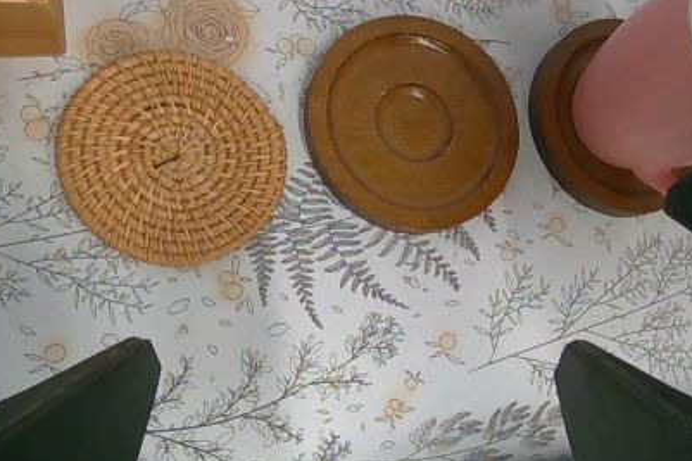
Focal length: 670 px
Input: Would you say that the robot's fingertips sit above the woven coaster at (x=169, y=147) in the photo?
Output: no
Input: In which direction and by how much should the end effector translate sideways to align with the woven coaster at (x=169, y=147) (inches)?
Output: left: 3.4 inches
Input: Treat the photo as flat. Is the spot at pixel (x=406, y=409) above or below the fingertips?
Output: below
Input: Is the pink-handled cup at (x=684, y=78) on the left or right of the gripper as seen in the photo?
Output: right
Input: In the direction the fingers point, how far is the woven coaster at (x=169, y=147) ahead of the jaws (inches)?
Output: 6.0 inches
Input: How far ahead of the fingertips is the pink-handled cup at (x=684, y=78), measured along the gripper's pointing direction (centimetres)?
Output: 14.7 centimetres
